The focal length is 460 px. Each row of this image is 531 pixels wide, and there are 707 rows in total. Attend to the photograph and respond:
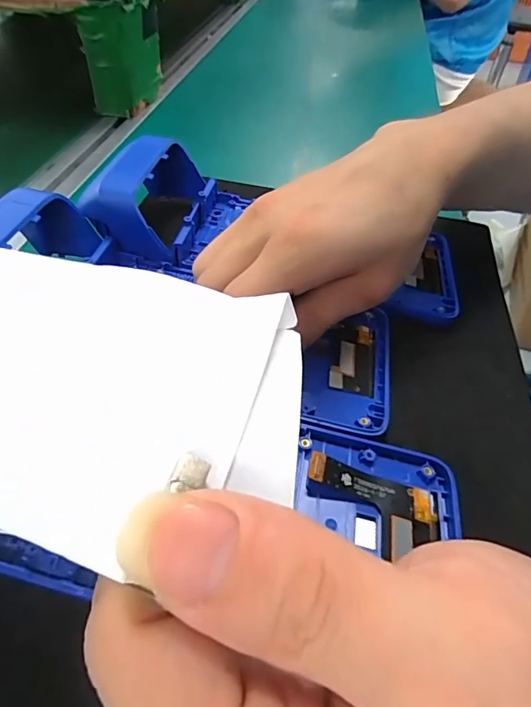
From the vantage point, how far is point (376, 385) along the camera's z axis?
9.09 inches

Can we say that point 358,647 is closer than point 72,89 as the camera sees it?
Yes

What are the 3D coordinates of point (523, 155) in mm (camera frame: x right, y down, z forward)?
(139, -108, 240)

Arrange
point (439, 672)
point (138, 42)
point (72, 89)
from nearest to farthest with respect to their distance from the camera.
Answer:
point (439, 672), point (138, 42), point (72, 89)

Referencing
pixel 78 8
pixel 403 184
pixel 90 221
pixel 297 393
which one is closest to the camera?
pixel 297 393

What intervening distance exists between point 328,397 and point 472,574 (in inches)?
5.27

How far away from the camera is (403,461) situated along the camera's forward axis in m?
0.205

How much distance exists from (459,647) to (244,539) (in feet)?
0.115

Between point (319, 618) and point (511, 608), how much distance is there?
0.032 m

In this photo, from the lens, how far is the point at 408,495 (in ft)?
0.642

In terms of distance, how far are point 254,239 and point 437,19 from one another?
1134 millimetres

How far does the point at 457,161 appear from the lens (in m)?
0.209

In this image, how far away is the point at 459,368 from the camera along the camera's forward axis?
0.252 meters

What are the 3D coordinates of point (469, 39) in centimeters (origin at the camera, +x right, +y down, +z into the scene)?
(48.7, -74.9, 100.5)

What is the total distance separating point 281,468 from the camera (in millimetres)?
117

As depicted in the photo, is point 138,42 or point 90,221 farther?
point 138,42

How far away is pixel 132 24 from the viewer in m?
0.372

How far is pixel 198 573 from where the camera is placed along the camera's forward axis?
0.083 meters

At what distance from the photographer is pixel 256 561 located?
0.270 ft

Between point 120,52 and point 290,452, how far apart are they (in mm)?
420

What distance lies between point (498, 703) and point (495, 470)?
14.9 centimetres

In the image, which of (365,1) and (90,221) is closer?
(90,221)

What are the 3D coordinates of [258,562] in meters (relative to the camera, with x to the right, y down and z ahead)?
(-0.001, 0.033, 0.082)
